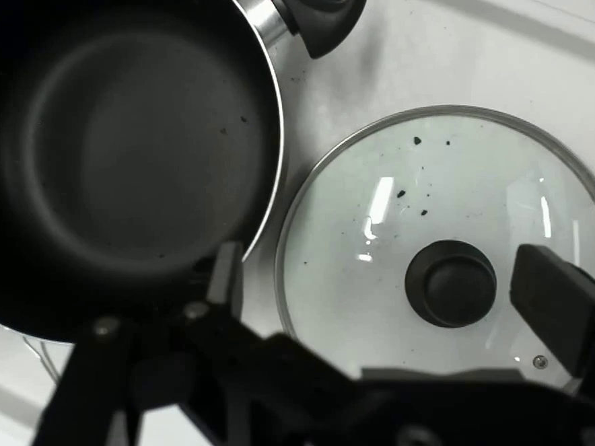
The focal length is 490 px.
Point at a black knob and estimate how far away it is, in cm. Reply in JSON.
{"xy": [451, 288], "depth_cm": 35.1}
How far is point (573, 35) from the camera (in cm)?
34.6
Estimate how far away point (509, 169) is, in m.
0.367
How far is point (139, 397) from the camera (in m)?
0.109
